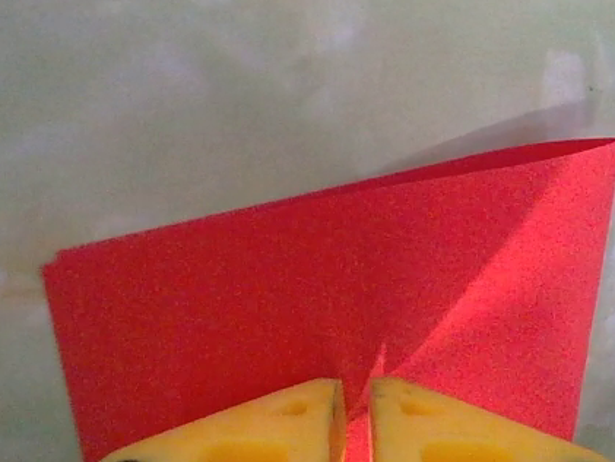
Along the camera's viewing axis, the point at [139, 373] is 7.5 cm out.
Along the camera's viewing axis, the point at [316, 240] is 8.2 cm out.
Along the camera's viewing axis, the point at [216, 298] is 7.7 cm out.
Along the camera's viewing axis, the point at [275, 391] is 8.7 cm out.
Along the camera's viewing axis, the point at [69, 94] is 6.1 cm out.
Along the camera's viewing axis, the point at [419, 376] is 10.3 cm out.
